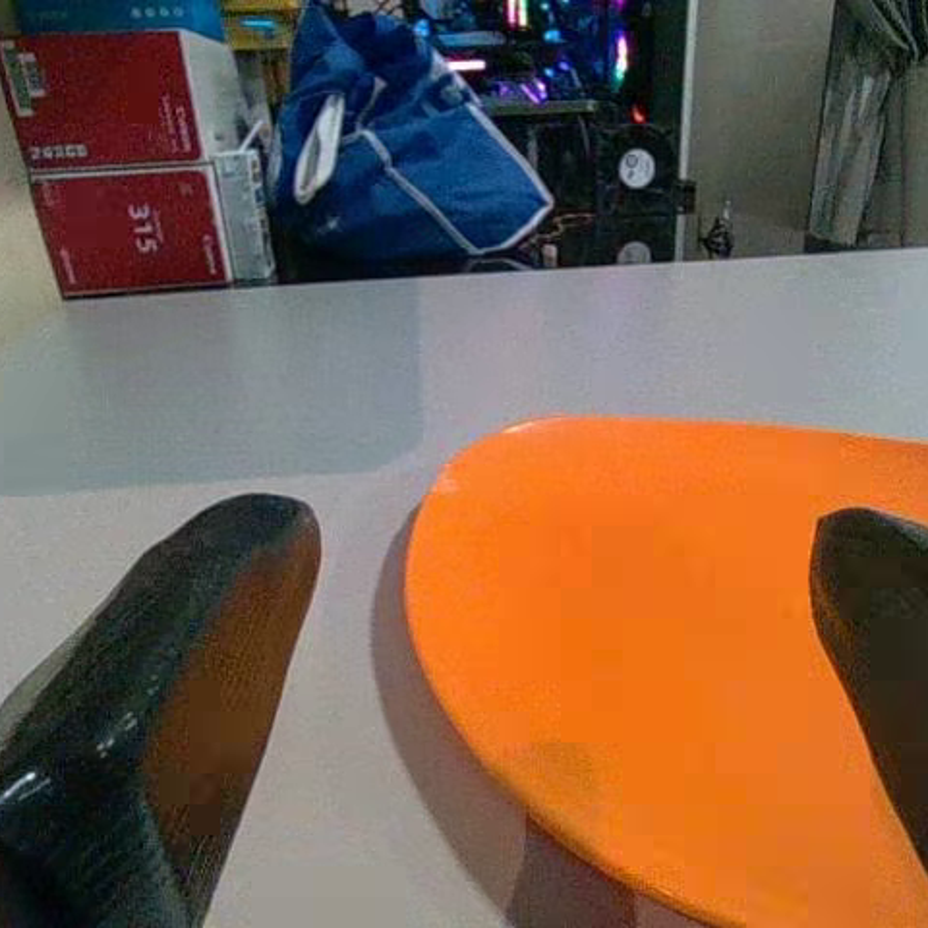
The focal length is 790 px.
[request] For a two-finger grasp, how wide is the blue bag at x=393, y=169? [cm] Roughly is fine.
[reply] Roughly 25 cm.
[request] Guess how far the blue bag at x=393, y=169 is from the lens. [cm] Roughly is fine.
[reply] Roughly 78 cm.
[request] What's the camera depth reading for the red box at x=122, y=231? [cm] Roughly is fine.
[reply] Its depth is about 71 cm.
